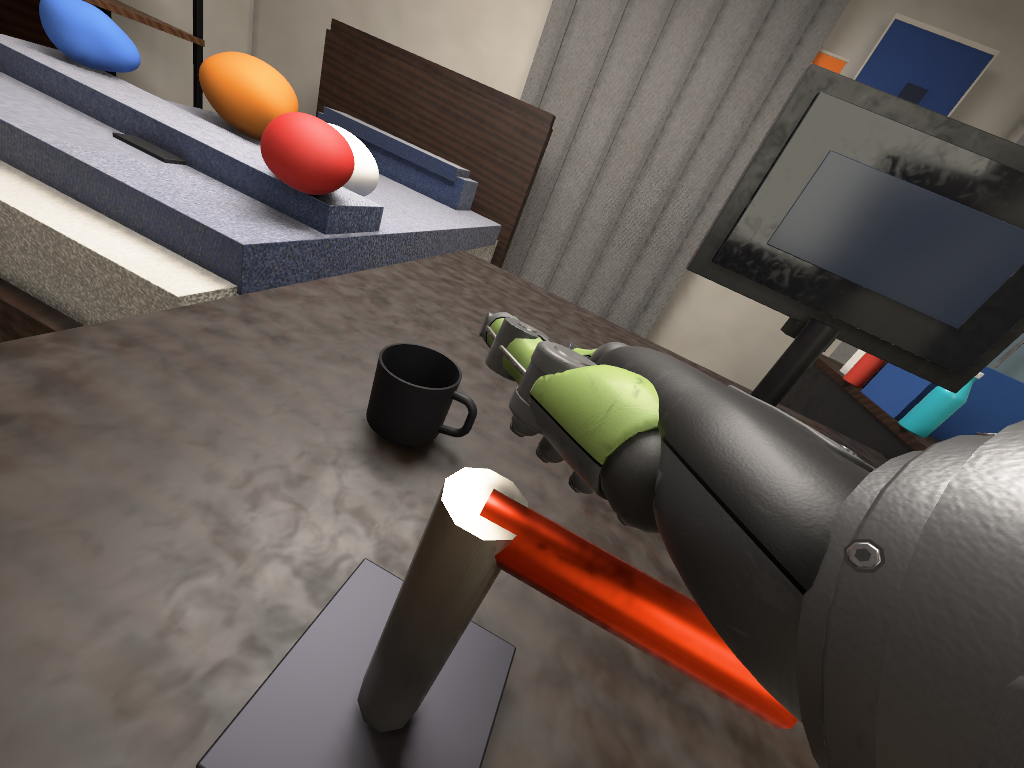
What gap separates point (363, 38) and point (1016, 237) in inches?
115.62

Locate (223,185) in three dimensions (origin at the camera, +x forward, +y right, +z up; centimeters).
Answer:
(110.9, -80.3, 55.2)

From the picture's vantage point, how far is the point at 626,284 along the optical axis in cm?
267.4

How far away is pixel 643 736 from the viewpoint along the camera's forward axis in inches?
12.40

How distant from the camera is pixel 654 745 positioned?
313 mm

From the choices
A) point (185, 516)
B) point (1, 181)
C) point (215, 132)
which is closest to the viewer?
point (185, 516)

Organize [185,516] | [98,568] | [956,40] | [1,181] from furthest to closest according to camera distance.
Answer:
[956,40] > [1,181] > [185,516] > [98,568]

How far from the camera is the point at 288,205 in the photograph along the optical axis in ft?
3.559

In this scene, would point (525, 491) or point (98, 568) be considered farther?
point (525, 491)

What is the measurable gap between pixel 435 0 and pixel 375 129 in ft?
3.654

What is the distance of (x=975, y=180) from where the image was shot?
77.6 cm

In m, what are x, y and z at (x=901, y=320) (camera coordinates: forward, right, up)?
(0.894, 0.873, 0.142)

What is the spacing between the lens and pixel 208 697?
24.2 cm

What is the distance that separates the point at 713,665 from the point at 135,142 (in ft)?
5.402

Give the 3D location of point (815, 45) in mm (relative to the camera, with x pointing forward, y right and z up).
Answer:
(1990, 1515, 1690)

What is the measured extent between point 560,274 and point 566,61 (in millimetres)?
1202

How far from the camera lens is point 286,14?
9.211 feet

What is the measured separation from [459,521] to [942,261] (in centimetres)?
118.4

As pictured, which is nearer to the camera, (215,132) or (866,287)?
(866,287)

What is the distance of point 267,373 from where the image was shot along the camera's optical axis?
1.637ft

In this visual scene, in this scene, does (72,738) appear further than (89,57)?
No

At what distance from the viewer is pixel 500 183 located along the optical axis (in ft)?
7.734

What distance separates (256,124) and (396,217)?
0.736m
